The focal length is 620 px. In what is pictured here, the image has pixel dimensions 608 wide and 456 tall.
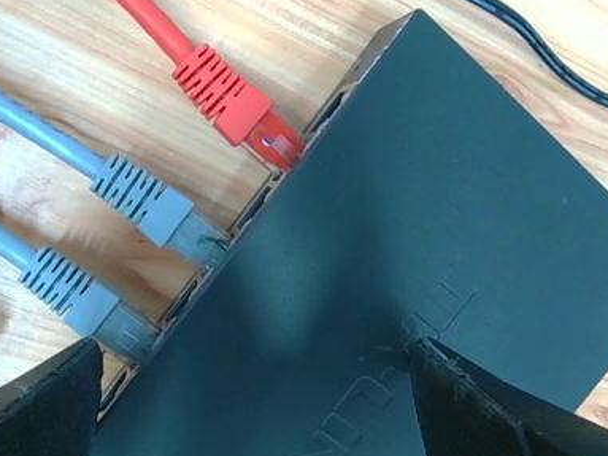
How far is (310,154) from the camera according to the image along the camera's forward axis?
0.446 feet

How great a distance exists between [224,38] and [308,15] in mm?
22

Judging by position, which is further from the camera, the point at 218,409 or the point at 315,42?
the point at 315,42

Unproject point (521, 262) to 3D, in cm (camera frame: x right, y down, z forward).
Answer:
(5.2, 0.9, 15.1)

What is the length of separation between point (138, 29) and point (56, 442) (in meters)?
0.097

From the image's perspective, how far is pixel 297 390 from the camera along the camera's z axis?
141 millimetres

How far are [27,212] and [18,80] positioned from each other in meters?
0.032

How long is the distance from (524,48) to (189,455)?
0.137 meters

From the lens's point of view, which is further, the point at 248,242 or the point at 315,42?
the point at 315,42

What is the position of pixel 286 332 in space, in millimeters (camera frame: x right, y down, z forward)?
(-4, 24, 139)

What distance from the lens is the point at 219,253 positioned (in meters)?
0.143

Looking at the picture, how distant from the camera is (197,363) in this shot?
13.5 cm

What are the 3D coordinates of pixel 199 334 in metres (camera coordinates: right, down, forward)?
(-0.023, 0.024, 0.134)

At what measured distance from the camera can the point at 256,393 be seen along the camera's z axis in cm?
13.9

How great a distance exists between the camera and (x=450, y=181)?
0.144m

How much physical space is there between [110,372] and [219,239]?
0.155 ft

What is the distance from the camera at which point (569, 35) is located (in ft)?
0.580

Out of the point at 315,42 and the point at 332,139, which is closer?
the point at 332,139

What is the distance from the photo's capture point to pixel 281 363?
0.139m

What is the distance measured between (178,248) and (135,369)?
3.0cm

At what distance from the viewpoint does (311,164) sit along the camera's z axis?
136 mm
